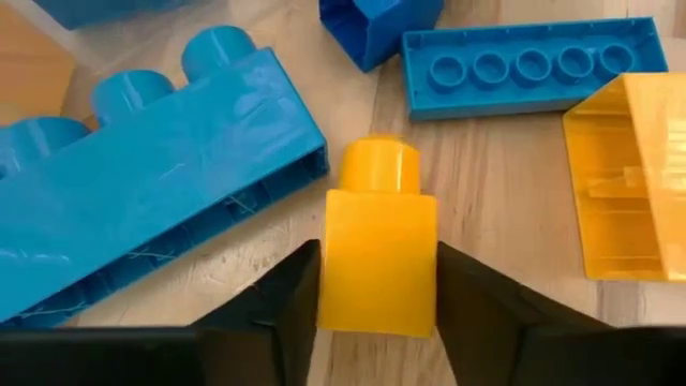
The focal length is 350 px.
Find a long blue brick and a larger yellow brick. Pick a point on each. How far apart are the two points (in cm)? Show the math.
Long blue brick: pixel (161, 194), depth ≈ 9.7 cm
Larger yellow brick: pixel (632, 171), depth ≈ 10.2 cm
Difference across the image ≈ 13.8 cm
Depth difference = 10.2 − 9.7 = 0.5 cm
Total distance = √(difference across the image² + depth difference²) = √(13.8² + 0.5²) = 13.8 cm
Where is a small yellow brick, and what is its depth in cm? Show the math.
Pixel: (377, 252)
Opposite edges: (375, 332), (387, 135)
Apparent span = √((387 − 375)² + (332 − 135)²) = 197 px
Real span ≈ 5.7 cm
Depth = focal length × real span / apparent span = 350 × 5.7 / 197 = 10.1 cm
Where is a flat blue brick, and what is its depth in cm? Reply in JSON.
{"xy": [531, 67], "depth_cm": 12.7}
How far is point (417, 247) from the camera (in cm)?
9.6
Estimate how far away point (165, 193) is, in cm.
9.7
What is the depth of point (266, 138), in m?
0.10
